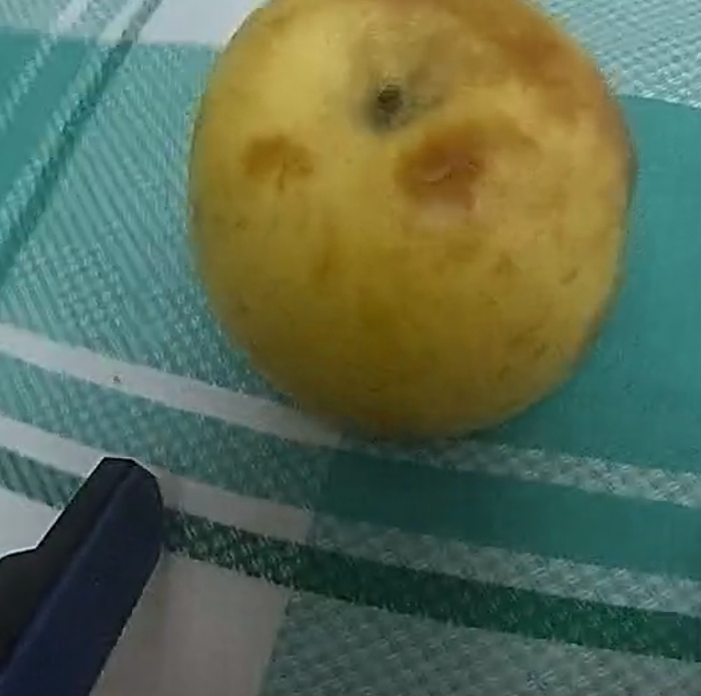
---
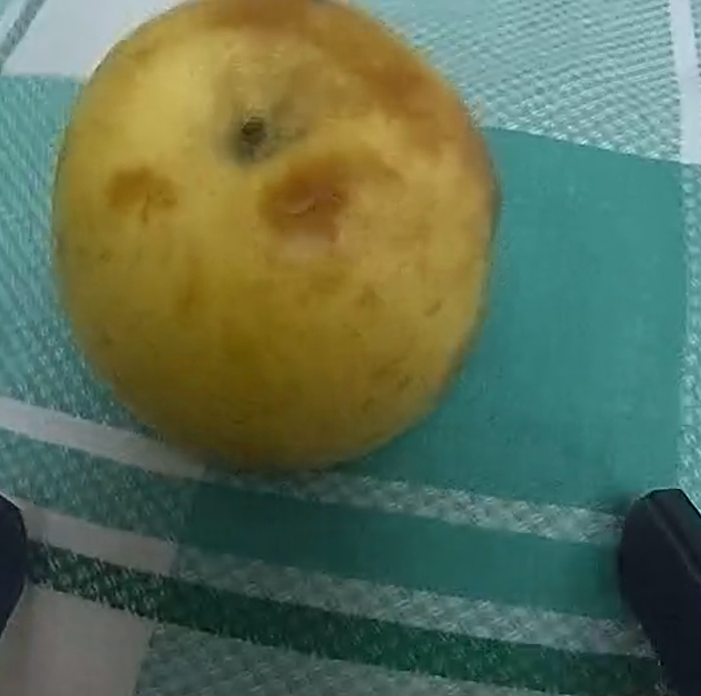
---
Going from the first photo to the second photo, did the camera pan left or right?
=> Right.
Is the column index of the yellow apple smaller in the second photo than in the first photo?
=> Yes.
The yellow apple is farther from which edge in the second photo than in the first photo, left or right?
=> Right.
